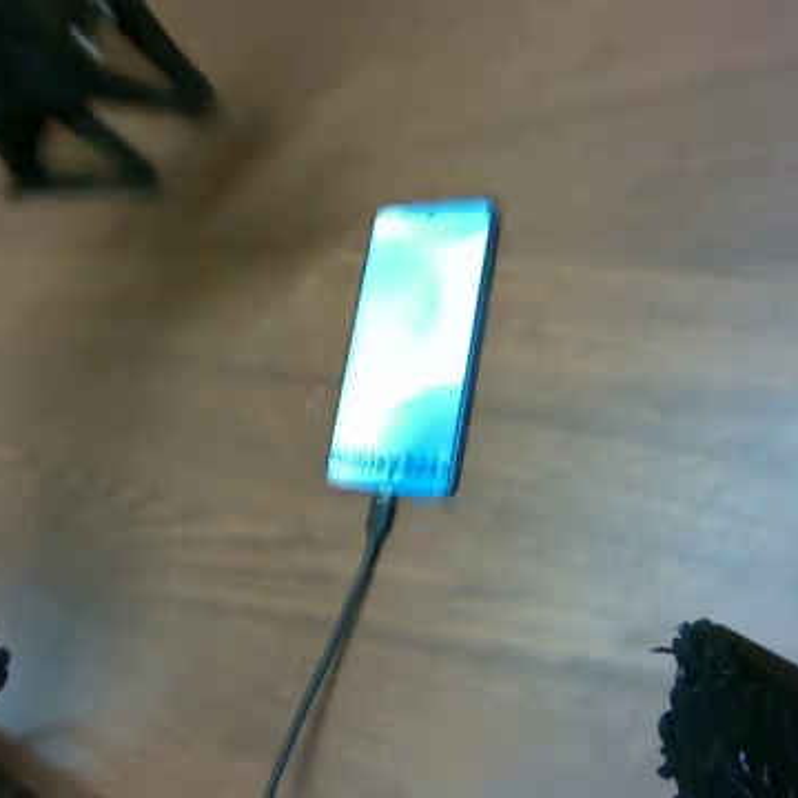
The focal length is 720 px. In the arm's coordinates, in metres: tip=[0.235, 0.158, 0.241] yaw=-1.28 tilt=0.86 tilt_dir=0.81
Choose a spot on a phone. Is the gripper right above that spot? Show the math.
Phone: pixel (426, 275)
Going straight down, the gripper lands at: (631, 626)
Error right in the picture ≈ -0.087 m
Error up in the picture ≈ 0.181 m
Picture right, in the arm's axes = (cos(yaw), sin(yaw)) = (cos(-1.28), sin(-1.28)) = (0.287, -0.958)
Picture up, in the arm's axes = (-sin(yaw), cos(yaw)) = (0.958, 0.287)
Move = error right * picture right + error up * picture up = -0.087 * (0.287, -0.958) + 0.181 * (0.958, 0.287) = (0.148, 0.135) m
Target = tip + move = (0.235, 0.158) + (0.148, 0.135) = (0.383, 0.293) m
Length of the move = sqrt(0.148^2 + 0.135^2) = 0.200 m
Lined up (within 0.02 m)? 0.200 >= 0.02, so no
